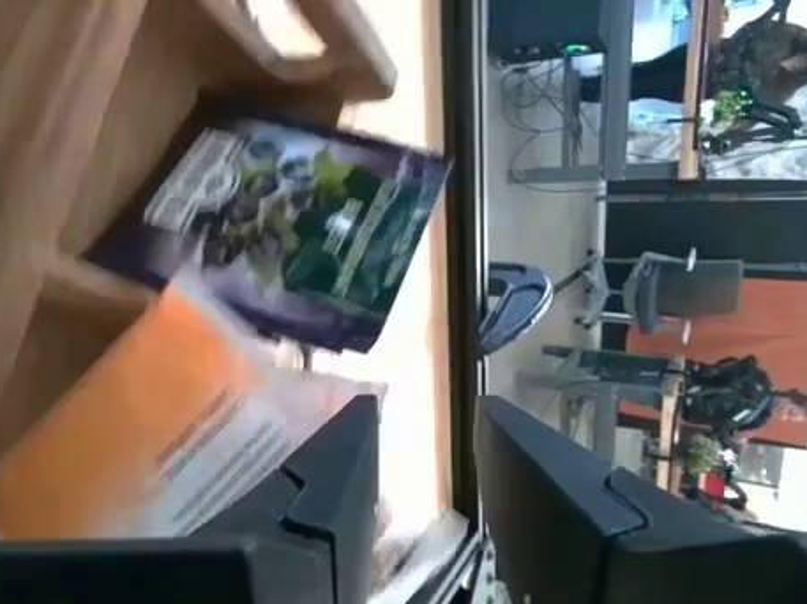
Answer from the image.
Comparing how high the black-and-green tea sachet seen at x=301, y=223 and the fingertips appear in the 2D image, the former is higher.
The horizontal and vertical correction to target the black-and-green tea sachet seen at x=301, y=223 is 3 centimetres left and 3 centimetres up.
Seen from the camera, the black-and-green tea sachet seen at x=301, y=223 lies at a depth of 14 centimetres.
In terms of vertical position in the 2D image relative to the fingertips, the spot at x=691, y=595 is further down.
